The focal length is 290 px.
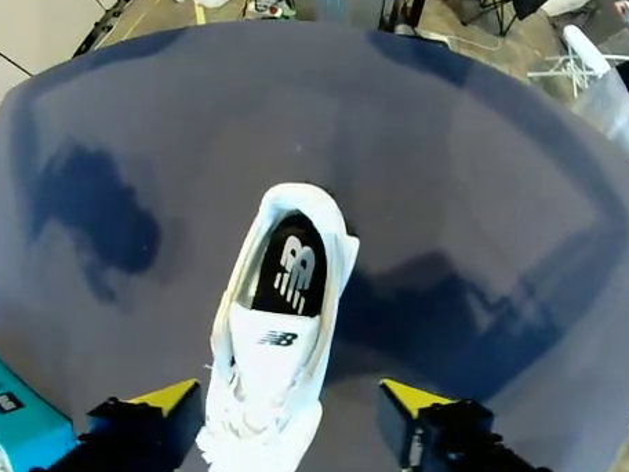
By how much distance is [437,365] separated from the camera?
0.846 ft

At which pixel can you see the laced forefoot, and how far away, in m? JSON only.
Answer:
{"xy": [254, 413], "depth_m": 0.181}

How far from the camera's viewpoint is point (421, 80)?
318 millimetres

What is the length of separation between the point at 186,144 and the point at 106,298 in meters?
0.21

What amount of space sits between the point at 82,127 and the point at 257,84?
11.53 inches

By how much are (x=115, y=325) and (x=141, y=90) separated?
0.33m

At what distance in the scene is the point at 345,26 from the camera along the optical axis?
33.9 centimetres

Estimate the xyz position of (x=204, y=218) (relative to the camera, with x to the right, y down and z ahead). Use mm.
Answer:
(-115, -20, 293)

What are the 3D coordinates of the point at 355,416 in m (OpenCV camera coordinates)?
(0.044, 0.179, 0.251)

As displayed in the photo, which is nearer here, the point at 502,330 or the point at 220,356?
the point at 220,356

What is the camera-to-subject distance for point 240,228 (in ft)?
0.95

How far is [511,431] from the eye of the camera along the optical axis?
0.23 m

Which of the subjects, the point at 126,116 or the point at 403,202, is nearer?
the point at 403,202

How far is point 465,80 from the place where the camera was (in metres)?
0.32

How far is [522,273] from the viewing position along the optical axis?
271 millimetres

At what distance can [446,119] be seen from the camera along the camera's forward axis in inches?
12.07

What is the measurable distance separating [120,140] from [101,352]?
283 millimetres

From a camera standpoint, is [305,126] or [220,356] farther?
[305,126]
